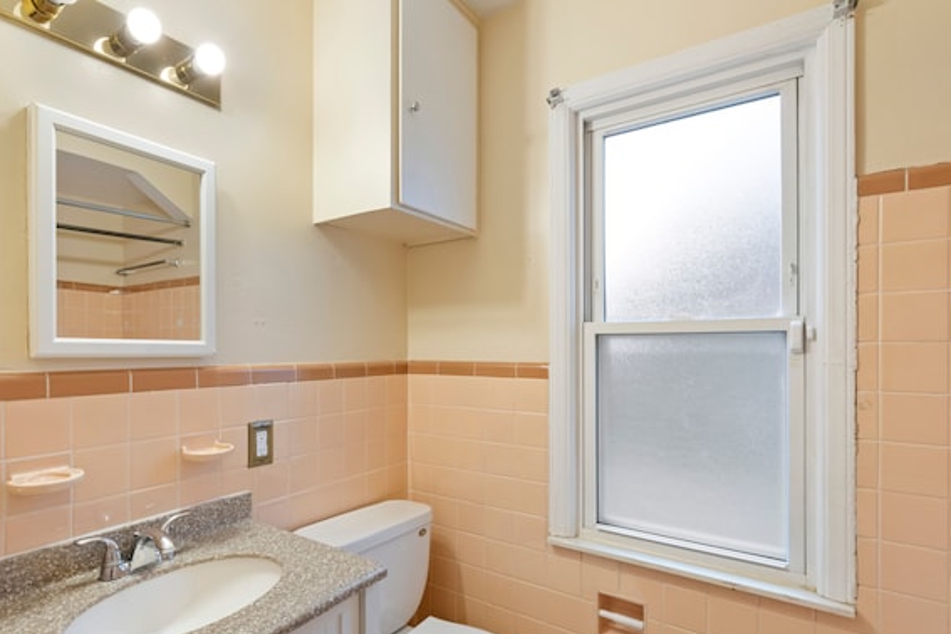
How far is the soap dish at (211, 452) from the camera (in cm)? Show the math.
Opposite edges: (180, 455), (235, 447)
Actual size ~ 13.5 cm
Size in the image = sqrt((235 - 180)**2 + (455 - 447)**2) = 56 px
Focal length ~ 500 px
Depth = focal length * actual size / size in the image = 500 * 13.5 / 56 = 120.5 cm
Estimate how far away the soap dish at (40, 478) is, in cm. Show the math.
Opposite edges: (7, 487), (84, 473)
Actual size ~ 15.2 cm
Size in the image = sqrt((84 - 7)**2 + (487 - 473)**2) = 78 px
Depth = focal length * actual size / size in the image = 500 * 15.2 / 78 = 97.4 cm
